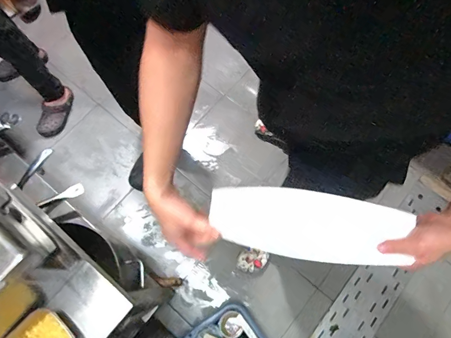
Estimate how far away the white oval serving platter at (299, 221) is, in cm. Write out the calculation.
Edge pixels: (210, 204), (411, 230)
Actual size ≈ 31.3 cm
Apparent size = √((411 − 210)² + (230 − 204)²) = 203 px
Focal length ≈ 330 px
Depth = focal length × actual size ÷ apparent size = 330 × 31.3 ÷ 203 = 50.9 cm
